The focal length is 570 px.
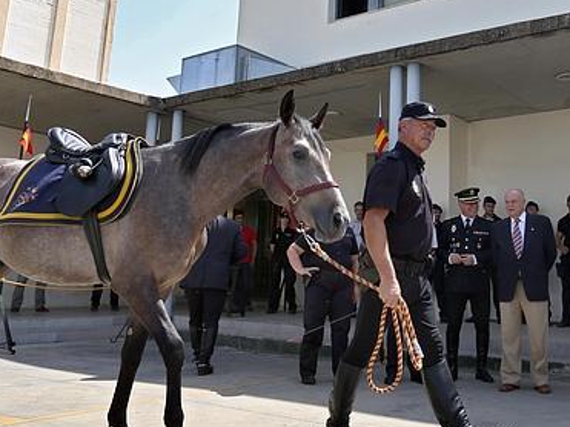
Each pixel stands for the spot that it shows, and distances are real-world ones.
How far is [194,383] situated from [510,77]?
5992 millimetres

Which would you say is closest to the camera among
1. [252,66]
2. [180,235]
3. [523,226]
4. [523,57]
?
[180,235]

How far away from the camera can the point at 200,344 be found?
6.79 meters

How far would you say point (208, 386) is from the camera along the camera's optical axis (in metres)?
5.73

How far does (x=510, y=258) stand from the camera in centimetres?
572

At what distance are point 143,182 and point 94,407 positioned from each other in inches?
90.2

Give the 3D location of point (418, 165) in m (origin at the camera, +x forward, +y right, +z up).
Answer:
(3.18, 0.75, 0.27)

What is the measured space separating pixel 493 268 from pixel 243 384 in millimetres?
3086

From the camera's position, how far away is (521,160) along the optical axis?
9980mm

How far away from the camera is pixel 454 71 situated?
25.9ft

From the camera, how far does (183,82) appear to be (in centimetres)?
1132

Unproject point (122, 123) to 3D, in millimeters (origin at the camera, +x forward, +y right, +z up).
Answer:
(11552, -3229, 1786)

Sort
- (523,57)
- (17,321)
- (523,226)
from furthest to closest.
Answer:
1. (17,321)
2. (523,57)
3. (523,226)

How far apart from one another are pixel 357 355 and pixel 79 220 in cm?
171

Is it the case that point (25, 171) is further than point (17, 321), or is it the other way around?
point (17, 321)

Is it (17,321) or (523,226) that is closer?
(523,226)

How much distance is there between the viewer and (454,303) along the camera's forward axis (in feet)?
20.2

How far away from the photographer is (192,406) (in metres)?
4.70

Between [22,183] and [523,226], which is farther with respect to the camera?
[523,226]

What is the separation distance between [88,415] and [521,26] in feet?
19.9

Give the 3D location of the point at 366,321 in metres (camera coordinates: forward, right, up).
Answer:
(3.17, 0.46, -0.61)

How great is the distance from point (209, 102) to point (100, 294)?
482 cm

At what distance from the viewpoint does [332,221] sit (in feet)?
9.17
